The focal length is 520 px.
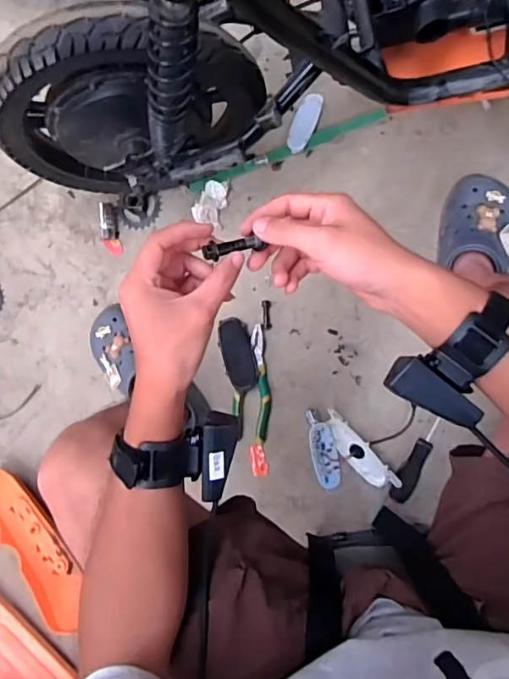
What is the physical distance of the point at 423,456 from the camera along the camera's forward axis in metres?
0.84

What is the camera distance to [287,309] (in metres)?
0.89

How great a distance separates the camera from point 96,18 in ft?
1.82

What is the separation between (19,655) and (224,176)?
2.988ft

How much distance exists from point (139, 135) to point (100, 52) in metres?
0.17

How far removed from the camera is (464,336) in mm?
369

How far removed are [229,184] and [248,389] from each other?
0.36 meters

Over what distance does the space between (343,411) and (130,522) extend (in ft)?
1.76

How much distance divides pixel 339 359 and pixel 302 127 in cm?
40.9

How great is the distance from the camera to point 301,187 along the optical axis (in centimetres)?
91.5

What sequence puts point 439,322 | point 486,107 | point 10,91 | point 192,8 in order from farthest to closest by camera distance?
point 486,107, point 10,91, point 192,8, point 439,322

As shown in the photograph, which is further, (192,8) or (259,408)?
(259,408)

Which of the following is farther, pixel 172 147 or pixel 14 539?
pixel 14 539

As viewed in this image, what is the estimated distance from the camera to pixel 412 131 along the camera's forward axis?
2.924ft

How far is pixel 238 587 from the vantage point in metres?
0.46

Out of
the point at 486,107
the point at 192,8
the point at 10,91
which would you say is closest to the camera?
the point at 192,8

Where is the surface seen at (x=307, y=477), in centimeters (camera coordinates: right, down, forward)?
(8.9, 23.1, 87.5)

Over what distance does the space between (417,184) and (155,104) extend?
19.93 inches

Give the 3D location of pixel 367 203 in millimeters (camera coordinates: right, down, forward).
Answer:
(200, -240, 915)

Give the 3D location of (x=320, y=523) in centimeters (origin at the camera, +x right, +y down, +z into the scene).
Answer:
(10.9, 30.4, 86.7)

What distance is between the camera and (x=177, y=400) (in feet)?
1.30

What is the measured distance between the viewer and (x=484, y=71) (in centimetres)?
61.3

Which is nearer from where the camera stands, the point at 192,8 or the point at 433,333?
the point at 433,333
